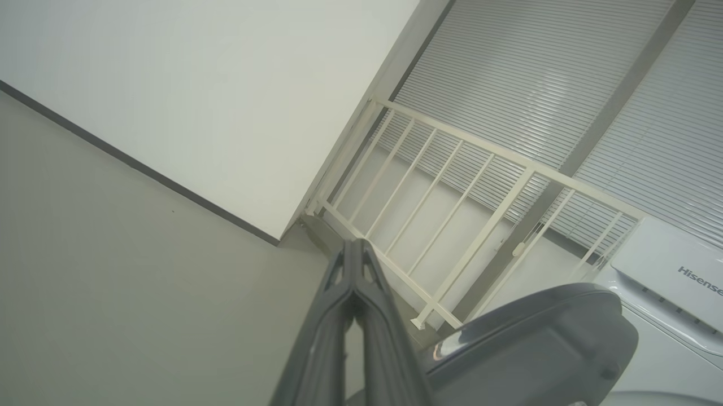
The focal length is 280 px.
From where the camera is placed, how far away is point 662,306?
36.6 centimetres
